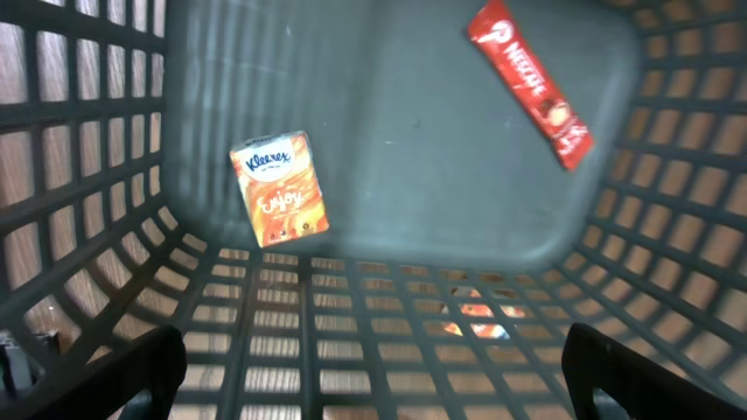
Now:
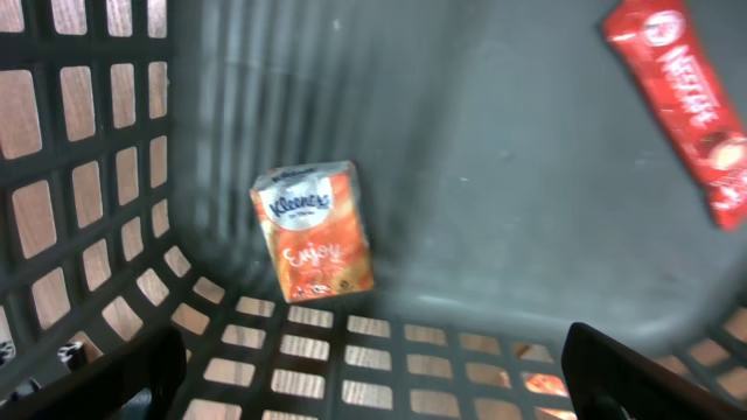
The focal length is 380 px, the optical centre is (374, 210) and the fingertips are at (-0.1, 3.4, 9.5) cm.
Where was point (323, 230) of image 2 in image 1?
[287, 181]
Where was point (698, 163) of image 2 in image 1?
[542, 122]
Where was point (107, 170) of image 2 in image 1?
[105, 132]
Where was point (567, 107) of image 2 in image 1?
[453, 87]
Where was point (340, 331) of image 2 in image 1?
[305, 267]
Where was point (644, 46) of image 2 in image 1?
[493, 43]
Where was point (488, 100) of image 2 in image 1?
[399, 82]
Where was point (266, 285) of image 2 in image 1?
[241, 239]
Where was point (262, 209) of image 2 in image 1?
[239, 166]
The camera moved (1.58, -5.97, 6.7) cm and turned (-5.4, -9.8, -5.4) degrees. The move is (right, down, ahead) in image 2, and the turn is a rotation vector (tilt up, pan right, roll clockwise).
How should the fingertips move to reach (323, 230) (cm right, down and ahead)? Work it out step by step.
In image 1: (287, 181)
Lens distortion: small
Corrected for the turn = (287, 181) rotated by (5.4, 9.8, 5.4) degrees = (357, 141)
Disparity in y = 141 − 230 = -89 px
Pixels from centre = 141 − 210 = -69 px
Depth = (focal length × move down − pixels from centre × move ahead) ÷ disparity = (380 × (-5.97) − (-69) × 6.7) ÷ (-89) = (-2268.6 − (-462.3)) ÷ (-89) = -1806.3 ÷ (-89) = 20.3 cm
Right of the camera = (x − centre x) × depth ÷ focal length = (323 − 374) × 20.3 ÷ 380 = -2.7 cm
Down from the camera = (y − centre y) × depth ÷ focal length = (230 − 210) × 20.3 ÷ 380 = 1.1 cm
From the fingertips = (right, down, depth) − fingertips = (-2.7, 1.1, 20.3) − (-0.1, 3.4, 9.5) = (-2.6, -2.3, 10.8) cm
Between the fingers? no
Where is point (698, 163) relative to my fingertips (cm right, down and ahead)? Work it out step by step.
In image 1: (542, 122)
Lens distortion: small
Corrected for the turn = (542, 122) rotated by (5.4, 9.8, 5.4) degrees = (644, 94)
Disparity in y = 94 − 163 = -69 px
Pixels from centre = 94 − 210 = -116 px
Depth = (focal length × move down − pixels from centre × move ahead) ÷ disparity = (380 × (-5.97) − (-116) × 6.7) ÷ (-69) = (-2268.6 − (-777.2)) ÷ (-69) = -1491.4 ÷ (-69) = 21.6 cm
Right of the camera ≈ 18.7 cm
Down from the camera ≈ -2.7 cm
From the fingertips = (right, down, depth) − fingertips = (18.7, -2.7, 21.6) − (-0.1, 3.4, 9.5) = (18.8, -6.1, 12.1) cm
Between the fingers? no
